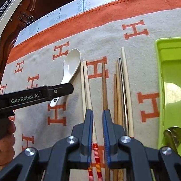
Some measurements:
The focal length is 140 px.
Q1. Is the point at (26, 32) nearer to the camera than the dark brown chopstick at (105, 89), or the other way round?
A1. The dark brown chopstick at (105, 89).

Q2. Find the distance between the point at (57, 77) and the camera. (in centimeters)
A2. ~28.1 centimeters.

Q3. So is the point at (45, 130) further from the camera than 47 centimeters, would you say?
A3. Nope.

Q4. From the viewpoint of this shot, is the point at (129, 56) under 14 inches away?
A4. Yep.

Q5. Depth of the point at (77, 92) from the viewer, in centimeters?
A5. ~24.3 centimeters.

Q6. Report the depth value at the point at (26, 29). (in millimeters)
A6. ~476 millimeters.

